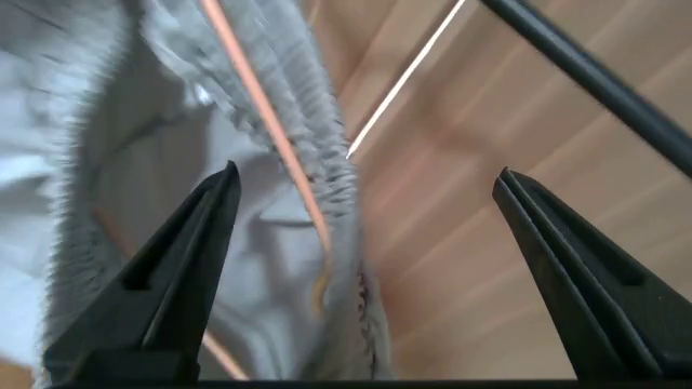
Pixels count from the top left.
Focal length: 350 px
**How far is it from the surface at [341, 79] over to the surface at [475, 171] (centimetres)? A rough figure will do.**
They're about 30 cm apart.

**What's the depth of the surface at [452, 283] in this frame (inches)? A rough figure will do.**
The surface at [452, 283] sits about 29 in away.

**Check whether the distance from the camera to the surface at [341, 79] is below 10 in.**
No.

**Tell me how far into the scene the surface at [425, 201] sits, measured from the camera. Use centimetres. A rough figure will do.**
Looks like 68 cm.

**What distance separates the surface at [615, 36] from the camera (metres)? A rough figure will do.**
0.43 m, roughly.

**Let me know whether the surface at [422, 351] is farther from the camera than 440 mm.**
Yes.

